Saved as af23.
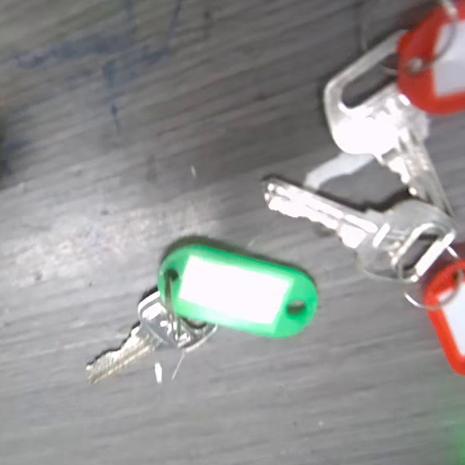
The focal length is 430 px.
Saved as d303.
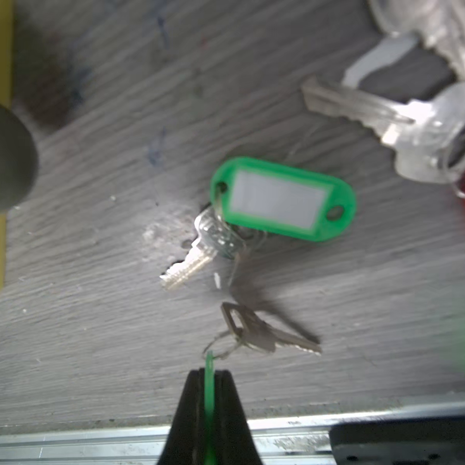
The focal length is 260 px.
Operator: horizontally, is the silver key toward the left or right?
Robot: Right.
